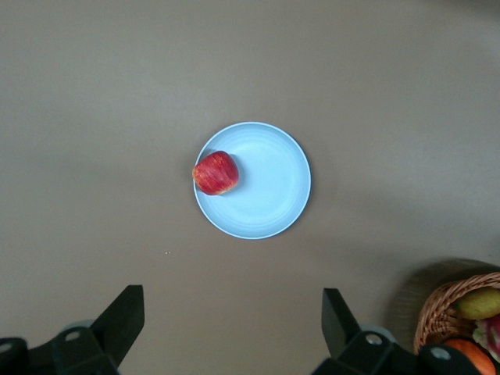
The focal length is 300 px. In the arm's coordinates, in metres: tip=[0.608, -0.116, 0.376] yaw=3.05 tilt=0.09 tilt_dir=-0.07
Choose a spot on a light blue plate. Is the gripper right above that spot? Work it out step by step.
Light blue plate: at (268, 199)
Spot straight below the gripper: (265, 206)
Error right in the picture ≈ 0.005 m
Error up in the picture ≈ 0.013 m
Picture right, in the arm's axes = (cos(yaw), sin(yaw)) = (cos(3.05), sin(3.05)) = (-0.996, 0.091)
Picture up, in the arm's axes = (-sin(yaw), cos(yaw)) = (-0.091, -0.996)
Move = error right · picture right + error up · picture up = 0.005 · (-0.996, 0.091) + 0.013 · (-0.091, -0.996) = (-0.006, -0.012) m
Goal = tip + move = (0.608, -0.116) + (-0.006, -0.012) = (0.602, -0.128) m
Length of the move = √((-0.006)² + (-0.012)²) = 0.013 m
Lined up (within 0.02 m)? 0.013 < 0.02, so yes
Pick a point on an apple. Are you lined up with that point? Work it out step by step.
Apple: at (216, 175)
Spot straight below the gripper: (265, 206)
Error right in the picture ≈ -0.073 m
Error up in the picture ≈ 0.060 m
Picture right, in the arm's axes = (cos(yaw), sin(yaw)) = (cos(3.05), sin(3.05)) = (-0.996, 0.091)
Picture up, in the arm's axes = (-sin(yaw), cos(yaw)) = (-0.091, -0.996)
Move = error right · picture right + error up · picture up = -0.073 · (-0.996, 0.091) + 0.060 · (-0.091, -0.996) = (0.067, -0.066) m
Goal = tip + move = (0.608, -0.116) + (0.067, -0.066) = (0.675, -0.182) m
Length of the move = √(0.067² + (-0.066)²) = 0.094 m
Lined up (within 0.02 m)? 0.094 ≥ 0.02, so no
